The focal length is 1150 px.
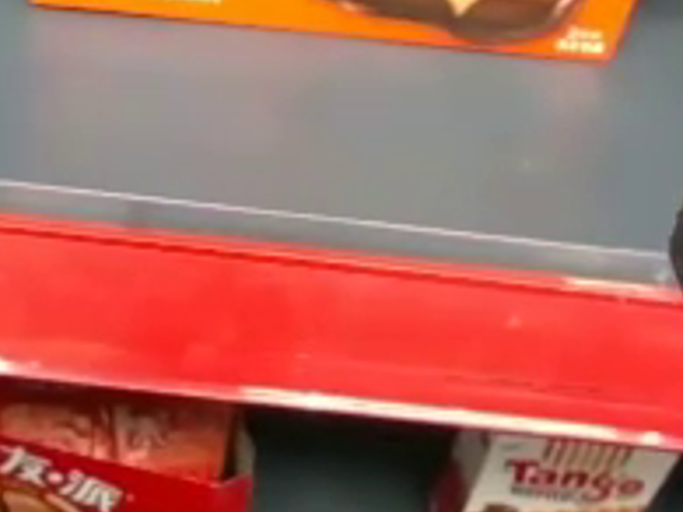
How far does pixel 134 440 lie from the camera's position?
580mm

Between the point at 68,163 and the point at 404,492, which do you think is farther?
the point at 404,492

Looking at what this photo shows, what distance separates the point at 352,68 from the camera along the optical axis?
1.109ft

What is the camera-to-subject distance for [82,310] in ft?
0.914

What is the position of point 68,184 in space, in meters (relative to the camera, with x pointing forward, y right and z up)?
(0.283, -0.069, 0.018)

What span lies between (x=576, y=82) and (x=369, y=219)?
0.096 metres

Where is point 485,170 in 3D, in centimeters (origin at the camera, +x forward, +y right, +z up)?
(31.3, 3.7, 2.3)

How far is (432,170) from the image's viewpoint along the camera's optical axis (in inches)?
12.19

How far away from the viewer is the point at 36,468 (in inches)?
22.86

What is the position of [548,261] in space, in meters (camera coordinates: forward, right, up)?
(0.296, 0.050, -0.001)

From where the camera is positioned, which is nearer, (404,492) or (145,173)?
(145,173)

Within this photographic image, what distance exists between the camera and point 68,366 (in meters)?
0.283

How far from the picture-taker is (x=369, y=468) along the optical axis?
71.6 cm

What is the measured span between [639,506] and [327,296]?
0.422 metres

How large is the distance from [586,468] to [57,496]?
11.03 inches

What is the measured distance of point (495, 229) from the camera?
296 mm

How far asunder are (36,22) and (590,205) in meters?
0.166

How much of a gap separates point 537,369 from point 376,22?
0.115 metres

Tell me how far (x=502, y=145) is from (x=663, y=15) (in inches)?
4.04

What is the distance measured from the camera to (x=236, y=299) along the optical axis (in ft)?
0.925

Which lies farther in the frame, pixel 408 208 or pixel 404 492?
pixel 404 492
